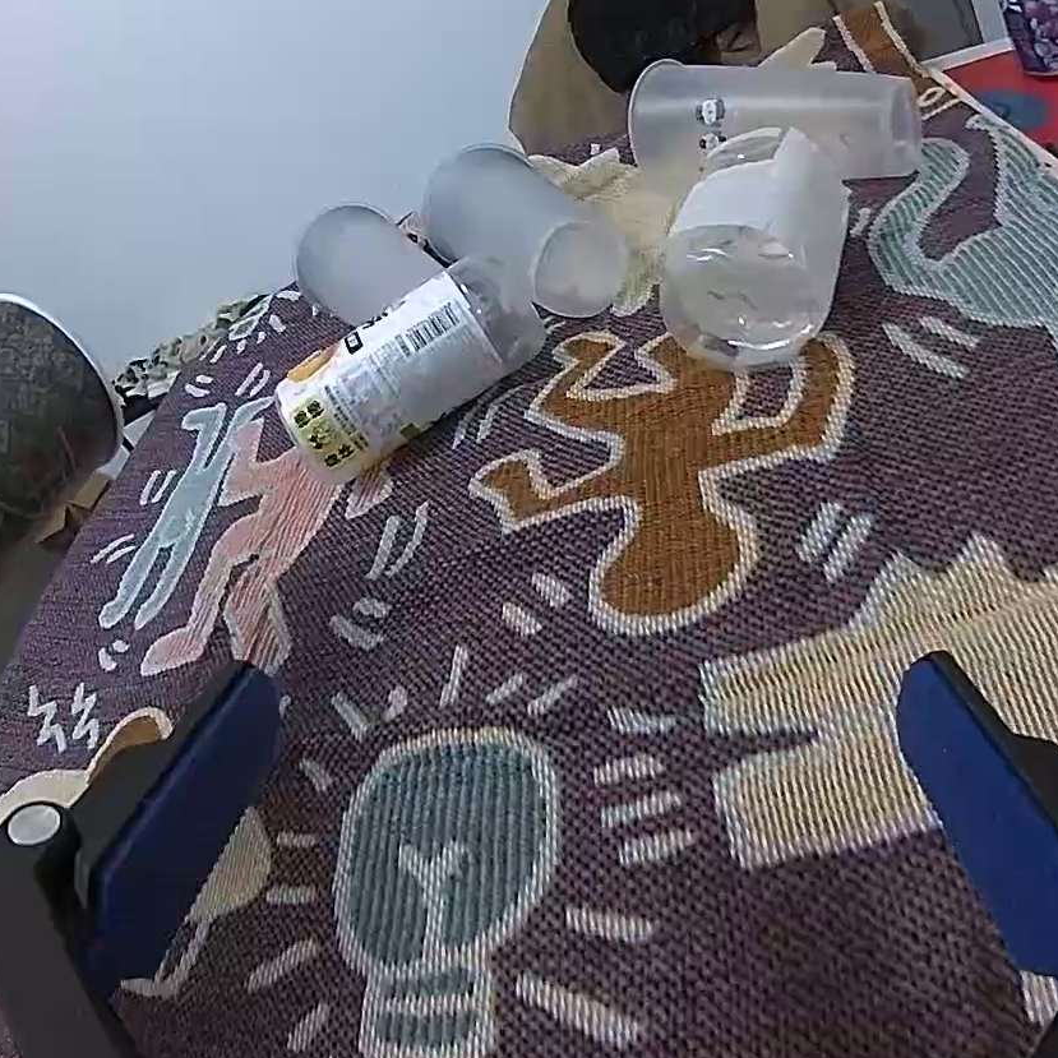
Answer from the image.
Operator: If the cloth at 1033,558 were shoved to the left across the picture, would it head toward the edge or the middle?
Robot: the middle
Operator: Would lifting the cloth at 1033,558 straight up in the picture leave it on the left side of the image?
Robot: no
